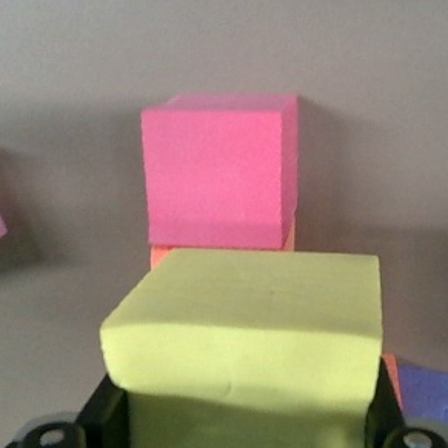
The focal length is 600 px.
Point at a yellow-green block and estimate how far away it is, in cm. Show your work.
Pixel: (244, 351)
Edges: (130, 394), (371, 394)
Apparent size = 371 - 130 = 241 px
Physical size ≈ 5.6 cm
Distance from the camera = focal length × physical size / apparent size = 600 × 5.6 / 241 = 13.9 cm
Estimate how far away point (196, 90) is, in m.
0.301
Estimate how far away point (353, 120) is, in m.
0.296
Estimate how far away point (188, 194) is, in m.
0.252
